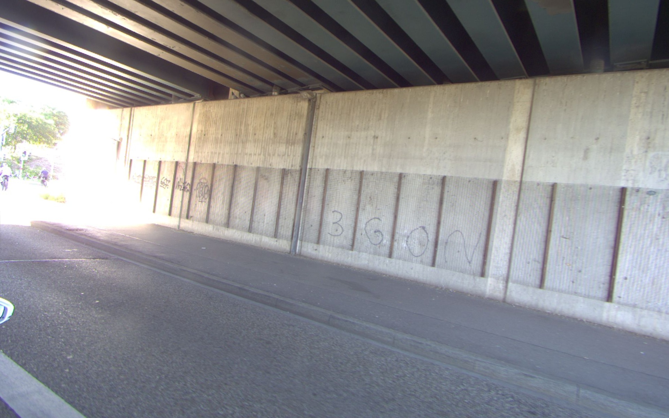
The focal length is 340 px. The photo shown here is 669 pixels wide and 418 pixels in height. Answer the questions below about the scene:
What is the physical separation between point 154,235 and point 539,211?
1040 centimetres

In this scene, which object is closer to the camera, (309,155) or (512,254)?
(512,254)

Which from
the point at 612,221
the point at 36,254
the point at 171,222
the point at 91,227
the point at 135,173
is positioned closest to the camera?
the point at 612,221

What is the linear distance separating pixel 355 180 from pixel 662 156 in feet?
19.5

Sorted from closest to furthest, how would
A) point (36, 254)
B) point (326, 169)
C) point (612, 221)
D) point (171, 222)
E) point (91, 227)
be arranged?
point (612, 221) < point (36, 254) < point (326, 169) < point (91, 227) < point (171, 222)

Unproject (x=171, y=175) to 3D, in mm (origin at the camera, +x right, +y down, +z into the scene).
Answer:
(-6245, -1561, 13087)

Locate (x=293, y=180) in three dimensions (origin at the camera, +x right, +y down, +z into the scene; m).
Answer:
(-1.23, -1.07, 10.01)

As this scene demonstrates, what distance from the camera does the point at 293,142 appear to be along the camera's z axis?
10.1m

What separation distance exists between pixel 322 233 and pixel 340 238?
1.95 feet

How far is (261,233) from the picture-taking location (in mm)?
10548

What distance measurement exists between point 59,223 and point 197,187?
4200mm

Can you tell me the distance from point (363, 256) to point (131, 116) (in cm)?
1249

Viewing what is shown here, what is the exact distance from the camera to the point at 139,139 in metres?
14.3

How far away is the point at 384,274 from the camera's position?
8.39 metres

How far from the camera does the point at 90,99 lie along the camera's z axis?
16.4 meters

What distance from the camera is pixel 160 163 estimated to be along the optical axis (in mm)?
13460

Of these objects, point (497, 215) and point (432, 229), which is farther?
point (432, 229)

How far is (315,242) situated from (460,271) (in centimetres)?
389

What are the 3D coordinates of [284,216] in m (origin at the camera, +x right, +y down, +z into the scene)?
(-1.50, -0.05, 10.12)

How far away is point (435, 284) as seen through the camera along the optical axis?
778 centimetres

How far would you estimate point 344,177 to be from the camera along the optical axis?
915 cm

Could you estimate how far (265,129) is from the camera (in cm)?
1071

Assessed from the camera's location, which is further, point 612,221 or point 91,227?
point 91,227
